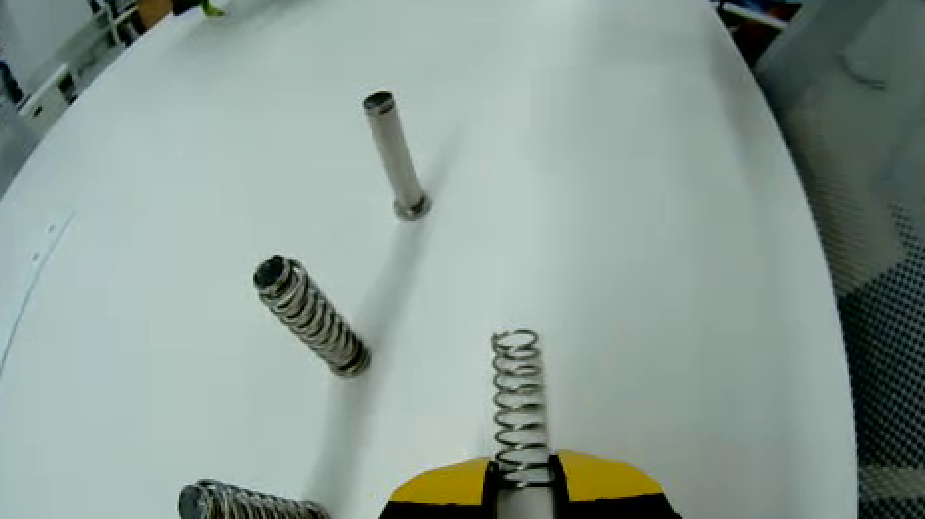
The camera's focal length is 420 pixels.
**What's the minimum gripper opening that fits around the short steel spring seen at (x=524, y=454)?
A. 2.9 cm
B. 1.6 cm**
B

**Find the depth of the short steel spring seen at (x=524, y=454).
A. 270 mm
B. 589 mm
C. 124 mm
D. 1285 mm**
C

